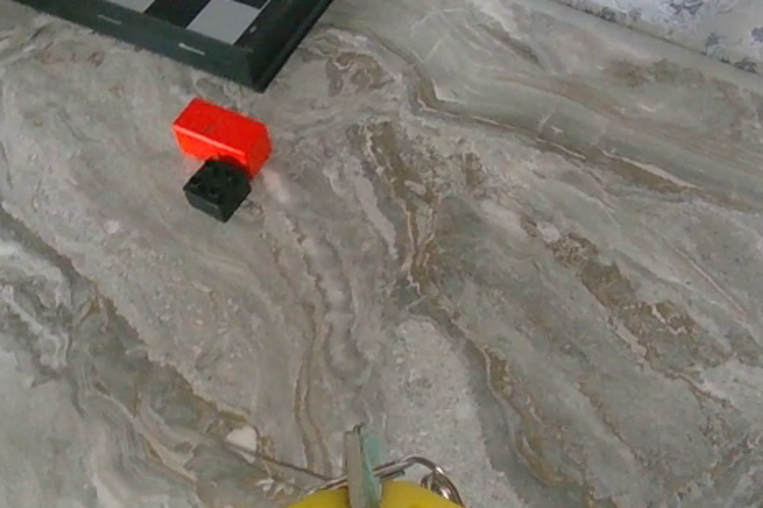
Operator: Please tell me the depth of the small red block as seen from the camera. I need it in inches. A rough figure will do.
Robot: 17 inches
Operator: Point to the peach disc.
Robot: I don't see the peach disc anywhere in the frame.
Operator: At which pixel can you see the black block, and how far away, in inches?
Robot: (216, 188), 17 inches
